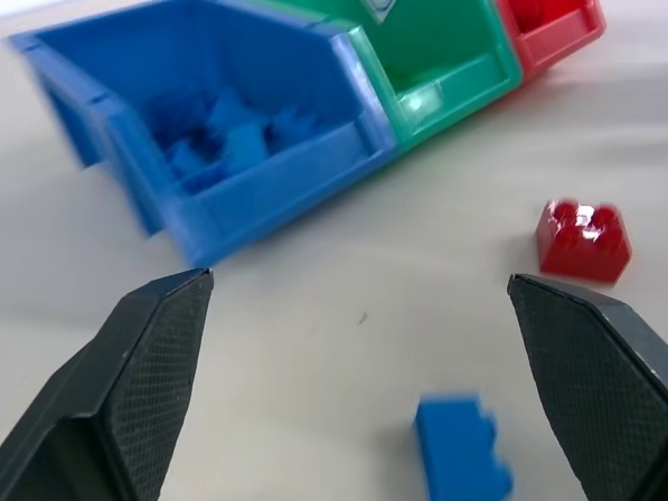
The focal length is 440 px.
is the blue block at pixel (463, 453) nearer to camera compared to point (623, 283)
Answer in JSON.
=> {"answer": true}
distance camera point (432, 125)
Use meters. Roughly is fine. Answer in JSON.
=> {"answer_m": 0.24}
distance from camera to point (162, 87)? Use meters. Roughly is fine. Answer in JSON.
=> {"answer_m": 0.28}
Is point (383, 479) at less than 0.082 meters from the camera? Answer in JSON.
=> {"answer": false}
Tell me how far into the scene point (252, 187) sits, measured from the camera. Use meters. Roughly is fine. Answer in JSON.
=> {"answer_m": 0.19}
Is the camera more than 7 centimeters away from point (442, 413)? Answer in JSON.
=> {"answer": true}
